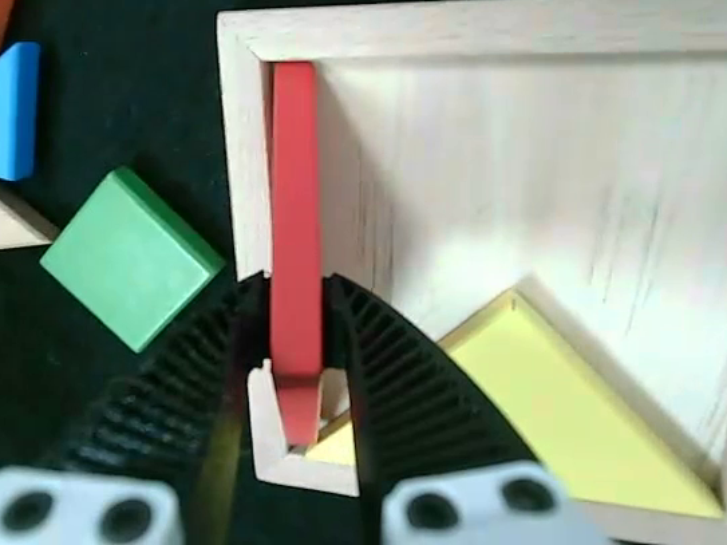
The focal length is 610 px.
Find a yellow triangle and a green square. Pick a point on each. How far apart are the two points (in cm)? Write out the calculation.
Yellow triangle: pixel (577, 425), depth ≈ 14.3 cm
Green square: pixel (129, 257), depth ≈ 15.2 cm
Difference in the image plane ≈ 11.5 cm
Depth difference = 15.2 - 14.3 = 0.9 cm
Straight-line distance = sqrt(difference in the image plane^2 + depth difference^2) = sqrt(11.5^2 + 0.9^2) = 11.5 cm
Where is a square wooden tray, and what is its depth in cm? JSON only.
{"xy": [562, 149], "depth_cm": 12.7}
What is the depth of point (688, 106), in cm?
11.8
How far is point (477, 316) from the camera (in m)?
0.14
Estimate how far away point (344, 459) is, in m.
0.16
